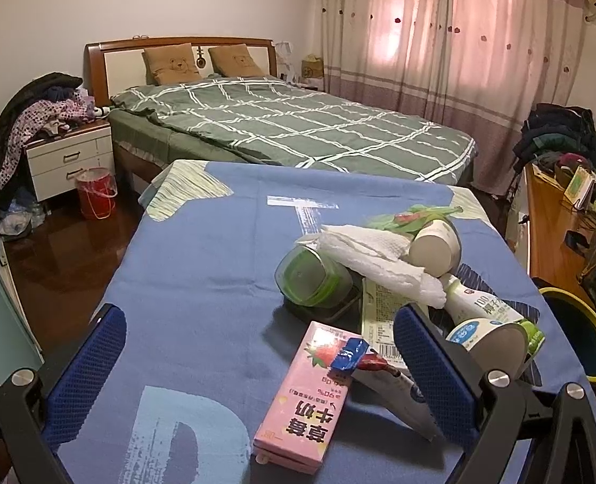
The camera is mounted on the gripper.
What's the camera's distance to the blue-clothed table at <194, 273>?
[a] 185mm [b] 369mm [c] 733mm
[b]
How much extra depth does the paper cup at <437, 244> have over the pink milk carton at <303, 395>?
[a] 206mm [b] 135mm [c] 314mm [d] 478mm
[b]
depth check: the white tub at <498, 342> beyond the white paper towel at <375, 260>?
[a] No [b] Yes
[a]
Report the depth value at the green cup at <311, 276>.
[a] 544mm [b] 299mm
[b]
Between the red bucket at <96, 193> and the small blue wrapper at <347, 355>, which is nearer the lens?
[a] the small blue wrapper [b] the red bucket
[a]
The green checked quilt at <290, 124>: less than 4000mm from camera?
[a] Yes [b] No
[a]
